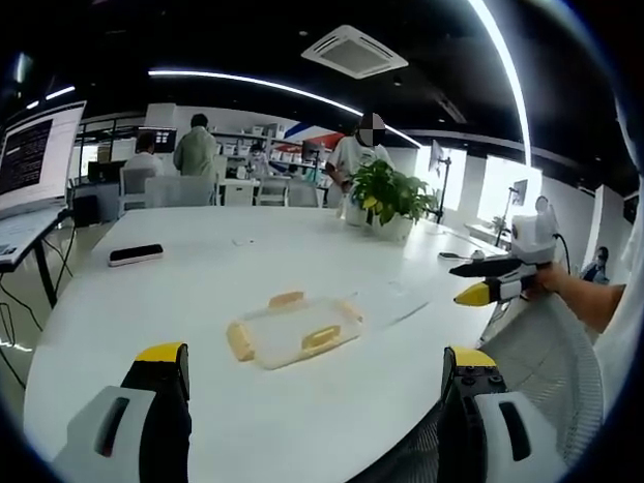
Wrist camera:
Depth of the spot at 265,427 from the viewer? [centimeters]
14.4 cm

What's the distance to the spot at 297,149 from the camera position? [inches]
227.0 in

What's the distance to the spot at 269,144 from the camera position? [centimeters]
543.5 cm

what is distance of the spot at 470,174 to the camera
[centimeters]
401.1 cm

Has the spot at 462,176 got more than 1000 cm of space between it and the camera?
no

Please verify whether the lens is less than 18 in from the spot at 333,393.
yes

